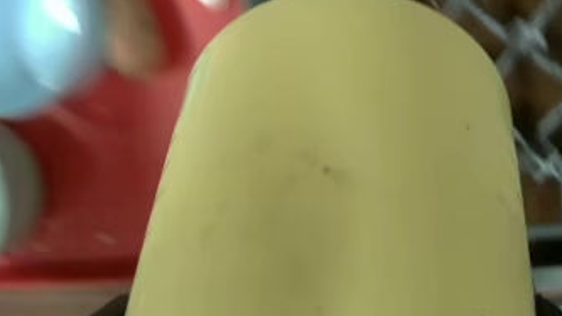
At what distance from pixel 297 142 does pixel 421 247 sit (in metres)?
0.021

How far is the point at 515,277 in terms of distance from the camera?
0.251ft

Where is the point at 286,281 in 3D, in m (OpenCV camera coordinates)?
(0.001, 0.015, 0.067)

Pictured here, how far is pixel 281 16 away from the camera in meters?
0.089

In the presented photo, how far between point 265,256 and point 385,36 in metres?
0.039

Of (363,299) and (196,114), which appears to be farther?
(196,114)

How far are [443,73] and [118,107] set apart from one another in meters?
0.319

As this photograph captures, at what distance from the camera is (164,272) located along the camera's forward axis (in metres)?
0.076

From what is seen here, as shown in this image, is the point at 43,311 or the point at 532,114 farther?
the point at 43,311

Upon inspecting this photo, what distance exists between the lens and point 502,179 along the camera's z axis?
0.270ft

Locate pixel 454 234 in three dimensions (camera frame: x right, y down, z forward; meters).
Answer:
(0.023, 0.010, 0.072)

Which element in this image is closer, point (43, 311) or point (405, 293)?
point (405, 293)

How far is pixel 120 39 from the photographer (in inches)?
12.95

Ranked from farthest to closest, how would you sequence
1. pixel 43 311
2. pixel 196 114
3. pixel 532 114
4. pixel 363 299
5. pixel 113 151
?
pixel 43 311, pixel 113 151, pixel 532 114, pixel 196 114, pixel 363 299

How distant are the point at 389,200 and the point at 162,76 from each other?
1.002ft

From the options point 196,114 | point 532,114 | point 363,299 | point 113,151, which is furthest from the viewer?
point 113,151

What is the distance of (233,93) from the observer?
84mm

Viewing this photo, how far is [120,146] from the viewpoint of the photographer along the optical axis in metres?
0.378

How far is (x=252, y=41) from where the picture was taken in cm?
8.8

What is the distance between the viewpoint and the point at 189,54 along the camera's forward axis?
34.8 cm

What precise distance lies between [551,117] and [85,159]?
29.9 centimetres

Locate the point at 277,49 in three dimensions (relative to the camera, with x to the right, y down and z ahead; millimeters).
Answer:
(0, -17, 85)
